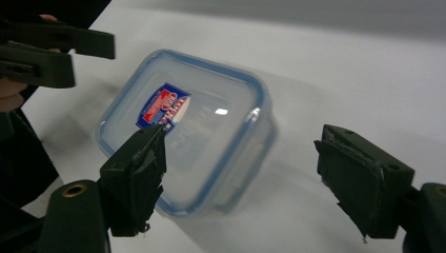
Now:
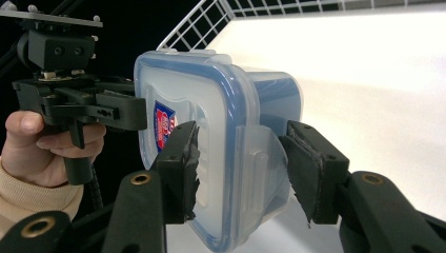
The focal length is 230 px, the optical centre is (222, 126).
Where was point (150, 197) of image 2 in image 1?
on the gripper
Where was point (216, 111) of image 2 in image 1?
moved
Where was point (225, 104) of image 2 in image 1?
moved
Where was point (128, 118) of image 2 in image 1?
moved
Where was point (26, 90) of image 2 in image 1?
out of view
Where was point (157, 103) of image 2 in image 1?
moved
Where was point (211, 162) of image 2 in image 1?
moved
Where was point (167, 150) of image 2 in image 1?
on the gripper
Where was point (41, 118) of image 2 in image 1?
out of view
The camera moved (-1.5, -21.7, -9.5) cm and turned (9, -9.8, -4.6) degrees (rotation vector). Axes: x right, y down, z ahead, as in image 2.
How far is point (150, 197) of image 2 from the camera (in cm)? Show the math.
In image 1: it moves with the camera, so can't triangulate
Estimated depth ≈ 5.6 cm
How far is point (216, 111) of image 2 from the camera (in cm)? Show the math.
In image 1: it moved, so can't triangulate
Estimated depth ≈ 8.4 cm
